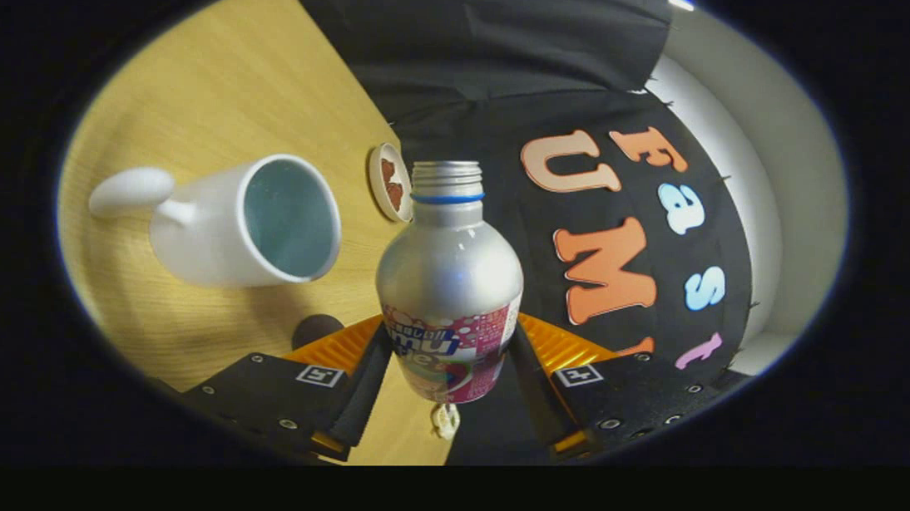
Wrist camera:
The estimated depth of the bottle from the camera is 9.4 centimeters.
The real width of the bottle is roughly 5.8 centimeters.
